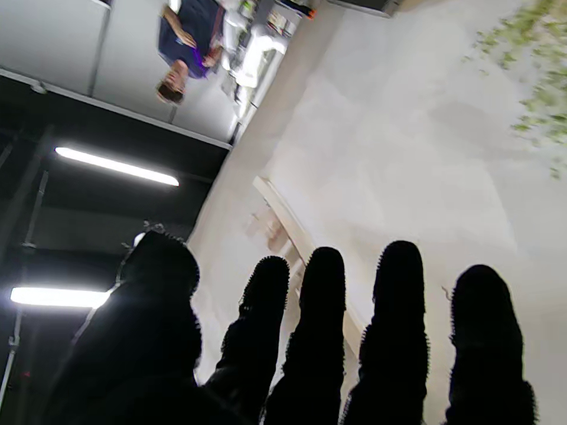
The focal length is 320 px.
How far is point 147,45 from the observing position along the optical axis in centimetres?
322.9

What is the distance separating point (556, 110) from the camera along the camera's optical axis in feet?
1.12

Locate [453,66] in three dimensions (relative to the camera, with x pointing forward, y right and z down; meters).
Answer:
(0.452, 0.241, -0.206)

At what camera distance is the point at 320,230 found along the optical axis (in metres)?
0.58

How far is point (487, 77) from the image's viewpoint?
410mm

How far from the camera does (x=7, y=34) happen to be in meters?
3.00

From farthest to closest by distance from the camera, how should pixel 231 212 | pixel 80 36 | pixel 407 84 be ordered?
pixel 80 36 > pixel 231 212 > pixel 407 84

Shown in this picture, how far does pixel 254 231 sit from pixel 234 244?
8.4cm

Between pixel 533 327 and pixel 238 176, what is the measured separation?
687 millimetres

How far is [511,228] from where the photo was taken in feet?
1.14

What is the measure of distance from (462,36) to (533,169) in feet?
0.75

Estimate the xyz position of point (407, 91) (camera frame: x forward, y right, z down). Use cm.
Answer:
(50.3, 19.5, -18.8)

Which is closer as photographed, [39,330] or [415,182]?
[415,182]

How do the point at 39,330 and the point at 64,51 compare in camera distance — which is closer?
the point at 39,330

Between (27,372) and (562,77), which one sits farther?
(27,372)

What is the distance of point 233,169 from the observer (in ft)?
2.89

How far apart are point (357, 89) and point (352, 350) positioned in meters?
0.45

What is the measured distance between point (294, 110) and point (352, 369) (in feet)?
1.75

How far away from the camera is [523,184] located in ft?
1.15

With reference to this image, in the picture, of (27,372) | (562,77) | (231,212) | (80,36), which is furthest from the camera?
(80,36)

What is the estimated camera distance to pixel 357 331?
0.48 m

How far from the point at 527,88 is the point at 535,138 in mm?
65

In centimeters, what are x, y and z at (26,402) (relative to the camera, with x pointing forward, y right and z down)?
(203.4, -161.7, 120.1)
